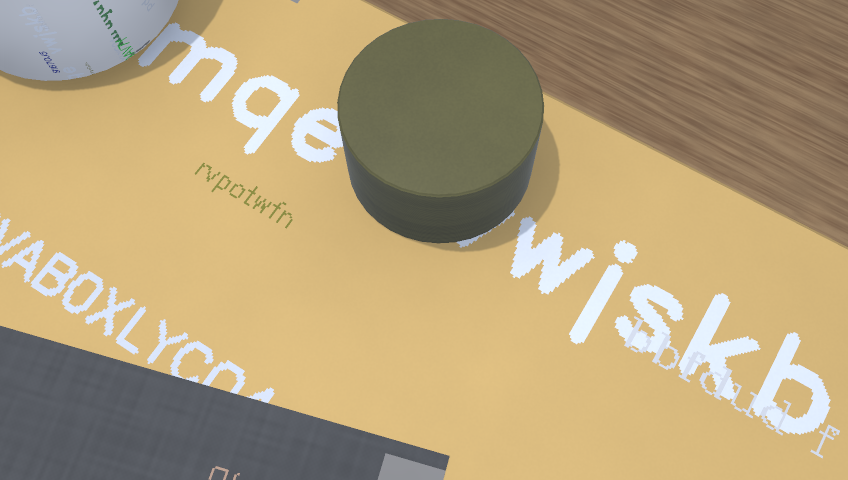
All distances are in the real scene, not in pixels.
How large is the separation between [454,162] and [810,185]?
102.1 cm

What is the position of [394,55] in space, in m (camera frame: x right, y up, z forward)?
(-0.008, 0.053, 0.248)

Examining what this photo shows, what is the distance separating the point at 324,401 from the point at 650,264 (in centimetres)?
10.3

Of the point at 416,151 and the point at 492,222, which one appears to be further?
the point at 492,222

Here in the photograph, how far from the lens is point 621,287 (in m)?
0.255

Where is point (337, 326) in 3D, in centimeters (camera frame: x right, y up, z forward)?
(-2.5, -2.5, 25.2)

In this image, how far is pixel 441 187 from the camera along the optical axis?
0.760 ft

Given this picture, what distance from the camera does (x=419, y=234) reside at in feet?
0.840

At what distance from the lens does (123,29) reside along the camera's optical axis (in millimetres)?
270

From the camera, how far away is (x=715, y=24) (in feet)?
4.023

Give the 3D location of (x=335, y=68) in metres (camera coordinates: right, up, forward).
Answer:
(-0.029, 0.056, 0.286)

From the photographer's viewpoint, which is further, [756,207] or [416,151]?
[756,207]

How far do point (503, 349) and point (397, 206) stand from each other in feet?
0.167

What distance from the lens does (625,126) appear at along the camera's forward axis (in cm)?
116.4

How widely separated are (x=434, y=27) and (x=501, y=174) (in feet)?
0.167

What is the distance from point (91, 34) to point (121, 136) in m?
0.033

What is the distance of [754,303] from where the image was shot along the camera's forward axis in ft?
0.829

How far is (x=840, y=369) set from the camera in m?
0.245

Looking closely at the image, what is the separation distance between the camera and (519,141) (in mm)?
237
